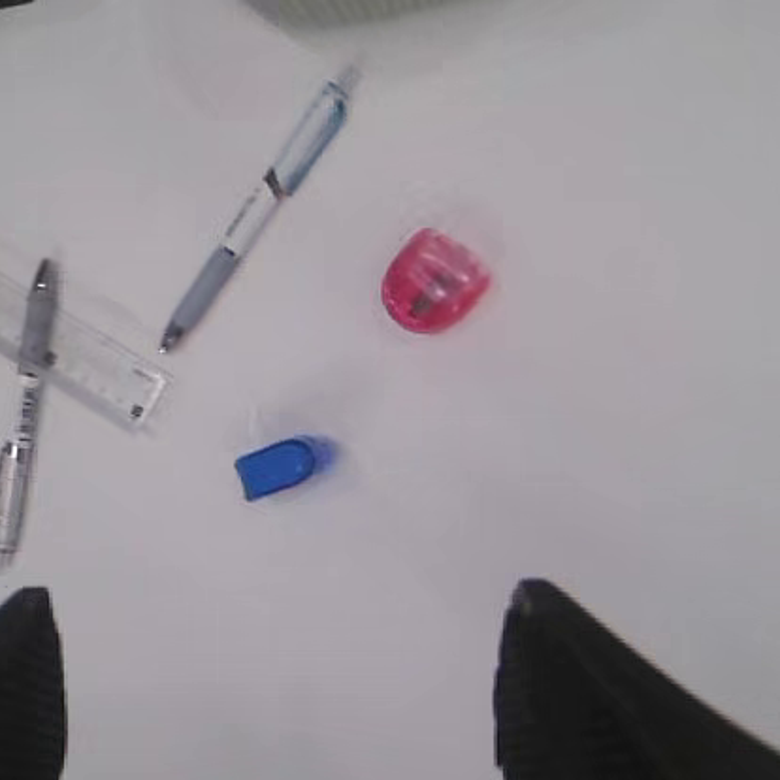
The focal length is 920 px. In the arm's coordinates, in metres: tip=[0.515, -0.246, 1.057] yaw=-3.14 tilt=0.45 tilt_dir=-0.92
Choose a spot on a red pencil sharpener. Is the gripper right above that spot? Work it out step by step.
Red pencil sharpener: at (436, 281)
Where the gripper would land: (446, 431)
Gap right in the image ~ -0.005 m
Gap up in the image ~ 0.062 m
Image right, in the arm's axes = (cos(yaw), sin(yaw)) = (cos(-3.14), sin(-3.14)) = (-1.000, -0.002)
Image up, in the arm's axes = (-sin(yaw), cos(yaw)) = (0.002, -1.000)
Move = gap right * image right + gap up * image up = -0.005 * (-1.000, -0.002) + 0.062 * (0.002, -1.000) = (0.005, -0.062) m
Target = tip + move = (0.515, -0.246) + (0.005, -0.062) = (0.520, -0.308) m
Length of the move = sqrt(0.005**2 + (-0.062)**2) = 0.062 m
Lined up (within 0.02 m)? 0.062 >= 0.02, so no
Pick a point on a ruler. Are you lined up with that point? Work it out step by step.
Ruler: at (97, 368)
Where the gripper would land: (446, 431)
Gap right in the image ~ -0.163 m
Gap up in the image ~ 0.025 m
Image right, in the arm's axes = (cos(yaw), sin(yaw)) = (cos(-3.14), sin(-3.14)) = (-1.000, -0.002)
Image up, in the arm's axes = (-sin(yaw), cos(yaw)) = (0.002, -1.000)
Move = gap right * image right + gap up * image up = -0.163 * (-1.000, -0.002) + 0.025 * (0.002, -1.000) = (0.163, -0.025) m
Target = tip + move = (0.515, -0.246) + (0.163, -0.025) = (0.678, -0.271) m
Length of the move = sqrt(0.163**2 + (-0.025)**2) = 0.165 m
Lined up (within 0.02 m)? 0.165 >= 0.02, so no
